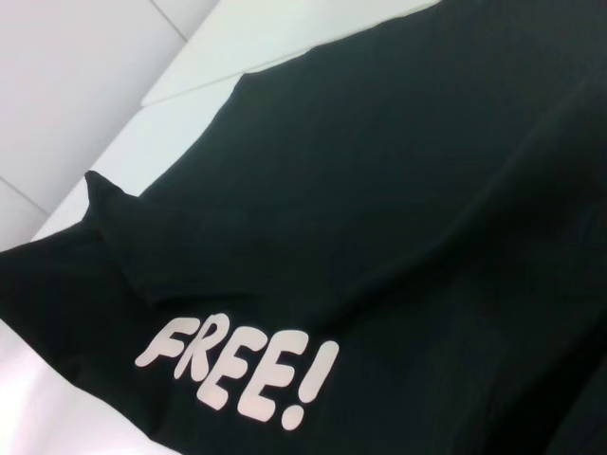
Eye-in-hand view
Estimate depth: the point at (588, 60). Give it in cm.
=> Around 34.3 cm
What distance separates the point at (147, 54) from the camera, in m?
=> Around 1.019 m
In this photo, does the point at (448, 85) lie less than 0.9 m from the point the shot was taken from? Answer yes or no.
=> Yes
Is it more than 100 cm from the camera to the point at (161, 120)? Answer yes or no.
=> No
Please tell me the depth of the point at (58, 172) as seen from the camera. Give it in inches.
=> Around 36.6 in
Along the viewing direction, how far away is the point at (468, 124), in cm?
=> Around 37.4 cm
